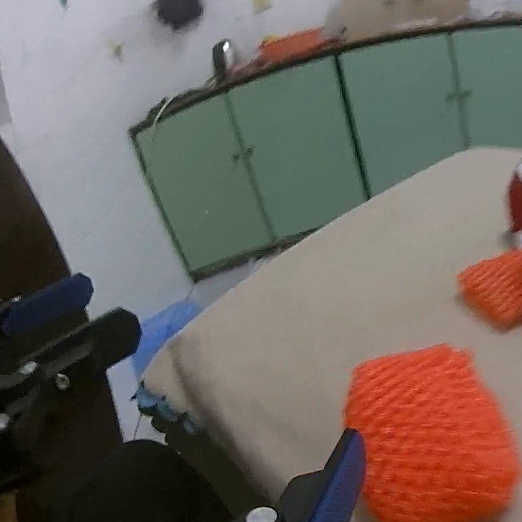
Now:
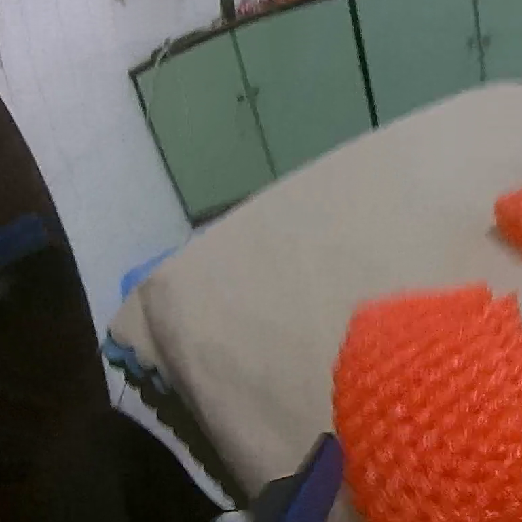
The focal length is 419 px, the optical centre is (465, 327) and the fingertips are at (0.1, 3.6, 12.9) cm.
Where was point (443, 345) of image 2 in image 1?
[418, 387]
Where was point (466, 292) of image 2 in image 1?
[433, 350]
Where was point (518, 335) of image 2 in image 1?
[472, 379]
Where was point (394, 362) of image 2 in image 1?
[384, 399]
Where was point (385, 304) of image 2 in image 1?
[376, 361]
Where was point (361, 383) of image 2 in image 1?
[363, 414]
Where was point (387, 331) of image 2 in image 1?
[378, 379]
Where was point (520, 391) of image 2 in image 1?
[473, 416]
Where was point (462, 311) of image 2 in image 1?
[431, 364]
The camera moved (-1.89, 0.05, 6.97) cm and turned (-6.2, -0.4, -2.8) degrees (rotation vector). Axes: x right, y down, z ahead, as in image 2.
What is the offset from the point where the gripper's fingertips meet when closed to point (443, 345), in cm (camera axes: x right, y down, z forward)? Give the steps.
Match in image 1: (418, 387)
Lens distortion: too large to triangulate
Depth by eye: about 14.7 cm
Right of the camera = (x - centre x) * depth / focal length = (443 - 465) * 14.7 / 419 = -0.8 cm
Down from the camera = (y - centre y) * depth / focal length = (345 - 327) * 14.7 / 419 = 0.6 cm
Offset = (right, down, depth) - fingertips = (-0.8, 0.6, 14.7) - (0.1, 3.6, 12.9) = (-0.9, -3.0, 1.8) cm
Between the fingers? no
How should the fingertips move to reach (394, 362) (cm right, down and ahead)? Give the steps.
Match in image 1: (384, 399)
Lens distortion: too large to triangulate
Depth by eye: about 14.2 cm
Right of the camera = (x - centre x) * depth / focal length = (394 - 465) * 14.2 / 419 = -2.4 cm
Down from the camera = (y - centre y) * depth / focal length = (362 - 327) * 14.2 / 419 = 1.2 cm
Offset = (right, down, depth) - fingertips = (-2.4, 1.2, 14.2) - (0.1, 3.6, 12.9) = (-2.5, -2.4, 1.3) cm
Between the fingers? no
